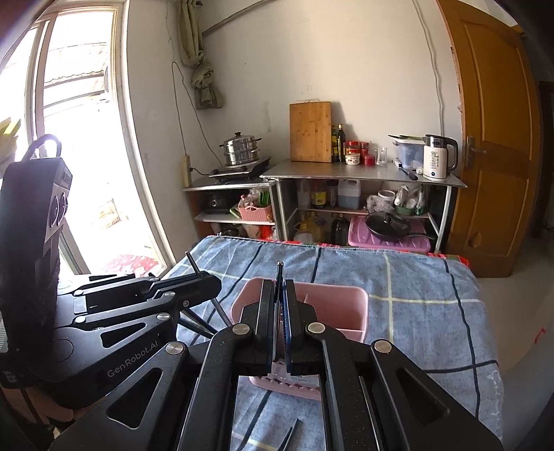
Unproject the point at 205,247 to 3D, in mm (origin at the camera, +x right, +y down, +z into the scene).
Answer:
(-215, 45, 629)

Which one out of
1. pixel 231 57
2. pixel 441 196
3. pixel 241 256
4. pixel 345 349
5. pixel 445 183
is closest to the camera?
pixel 345 349

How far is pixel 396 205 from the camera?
1.29 m

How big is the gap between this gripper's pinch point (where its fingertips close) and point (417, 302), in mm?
358

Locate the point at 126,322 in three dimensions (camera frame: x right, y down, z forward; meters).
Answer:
(-0.075, 0.045, 0.081)

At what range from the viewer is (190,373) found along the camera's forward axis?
6.1 cm

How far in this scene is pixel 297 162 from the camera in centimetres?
146.6

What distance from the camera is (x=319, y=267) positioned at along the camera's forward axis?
0.47 meters

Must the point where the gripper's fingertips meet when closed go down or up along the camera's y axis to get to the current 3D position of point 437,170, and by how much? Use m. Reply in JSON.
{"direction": "up", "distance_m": 0.360}

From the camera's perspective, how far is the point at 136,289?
129mm

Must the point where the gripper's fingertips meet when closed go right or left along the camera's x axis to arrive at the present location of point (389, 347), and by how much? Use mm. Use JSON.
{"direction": "right", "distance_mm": 41}

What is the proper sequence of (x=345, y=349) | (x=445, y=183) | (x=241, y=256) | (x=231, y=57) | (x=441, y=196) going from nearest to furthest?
(x=345, y=349) → (x=241, y=256) → (x=445, y=183) → (x=441, y=196) → (x=231, y=57)

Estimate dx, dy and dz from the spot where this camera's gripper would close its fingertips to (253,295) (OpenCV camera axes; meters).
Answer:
(-0.029, 0.043, 0.133)

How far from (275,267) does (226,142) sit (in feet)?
3.80

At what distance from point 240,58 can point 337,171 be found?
1221mm

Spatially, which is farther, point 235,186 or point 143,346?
point 235,186

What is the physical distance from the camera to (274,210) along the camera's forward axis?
1.32 m

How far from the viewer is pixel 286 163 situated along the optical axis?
4.856 ft

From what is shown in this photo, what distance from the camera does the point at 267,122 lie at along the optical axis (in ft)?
4.93

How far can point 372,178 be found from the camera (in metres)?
1.02

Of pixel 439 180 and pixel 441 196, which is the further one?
pixel 441 196

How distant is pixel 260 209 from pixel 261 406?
1.18 metres

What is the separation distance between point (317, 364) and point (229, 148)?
4.842 ft

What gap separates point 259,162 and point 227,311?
117.2 cm

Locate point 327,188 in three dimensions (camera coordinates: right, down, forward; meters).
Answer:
(0.369, -0.319, 1.481)

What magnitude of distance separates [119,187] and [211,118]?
7.157 feet

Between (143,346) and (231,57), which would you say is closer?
(143,346)
